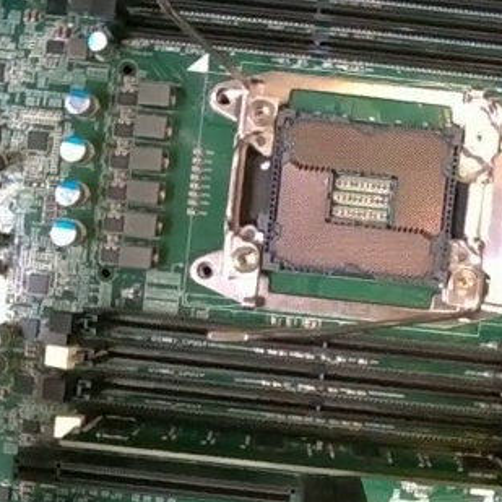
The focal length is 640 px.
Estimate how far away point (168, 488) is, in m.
0.201
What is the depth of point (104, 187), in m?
0.208
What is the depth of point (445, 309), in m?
0.206
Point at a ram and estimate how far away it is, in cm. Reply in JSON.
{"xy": [299, 444], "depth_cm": 19.5}
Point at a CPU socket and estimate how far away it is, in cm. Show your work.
Position in the image: (356, 199)
Opposite edges: (272, 188), (451, 207)
Size in pixels = √((451 - 272)² + (207 - 188)²) = 180 px
Actual size ≈ 5.8 cm
Depth = focal length × actual size / size in pixels = 640 × 5.8 / 180 = 20.6 cm
